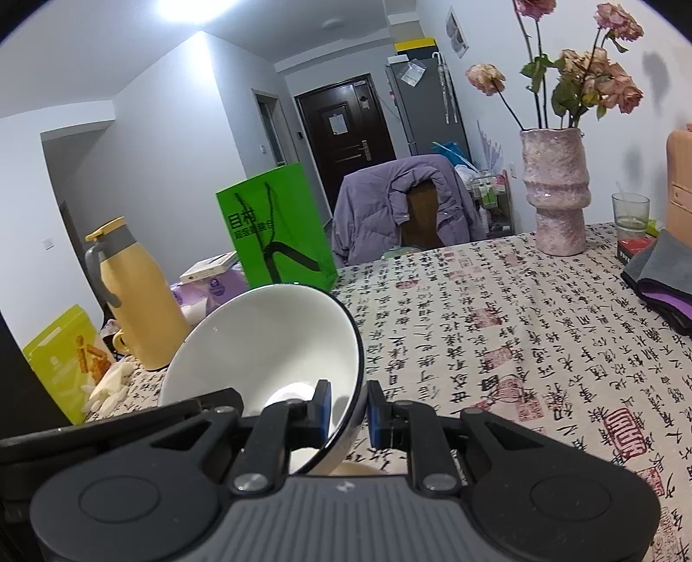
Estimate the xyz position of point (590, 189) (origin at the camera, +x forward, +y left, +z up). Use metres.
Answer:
(0.820, -0.846, 0.428)

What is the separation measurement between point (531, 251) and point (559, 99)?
31.4 centimetres

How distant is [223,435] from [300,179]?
634 millimetres

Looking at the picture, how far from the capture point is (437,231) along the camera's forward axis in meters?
1.197

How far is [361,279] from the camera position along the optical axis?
69.1cm

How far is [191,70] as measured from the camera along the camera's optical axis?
215.4 cm

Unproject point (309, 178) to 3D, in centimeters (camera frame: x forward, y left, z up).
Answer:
(440.4, 53.8, 195.2)

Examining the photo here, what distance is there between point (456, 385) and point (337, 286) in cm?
39.9

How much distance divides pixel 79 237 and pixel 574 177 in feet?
16.265

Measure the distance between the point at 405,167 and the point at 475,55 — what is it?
125.3 centimetres

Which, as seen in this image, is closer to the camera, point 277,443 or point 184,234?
point 277,443

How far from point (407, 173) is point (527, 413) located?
3.651 ft

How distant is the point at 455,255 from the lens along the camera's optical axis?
66.3cm

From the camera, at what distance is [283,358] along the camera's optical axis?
0.183 meters

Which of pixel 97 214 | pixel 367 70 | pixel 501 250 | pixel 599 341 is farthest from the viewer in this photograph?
pixel 367 70

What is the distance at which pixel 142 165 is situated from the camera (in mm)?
2674

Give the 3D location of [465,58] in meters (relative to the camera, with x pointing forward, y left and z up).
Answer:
(1.649, -0.851, 1.823)

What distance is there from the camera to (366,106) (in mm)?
4075

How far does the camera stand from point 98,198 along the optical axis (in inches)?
113.80

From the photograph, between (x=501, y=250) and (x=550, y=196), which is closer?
(x=550, y=196)

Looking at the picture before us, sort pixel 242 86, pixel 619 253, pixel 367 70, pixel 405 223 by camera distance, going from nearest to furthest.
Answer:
pixel 619 253, pixel 405 223, pixel 242 86, pixel 367 70

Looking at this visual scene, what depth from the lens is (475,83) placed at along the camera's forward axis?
1.502ft

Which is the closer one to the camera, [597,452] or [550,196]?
[597,452]
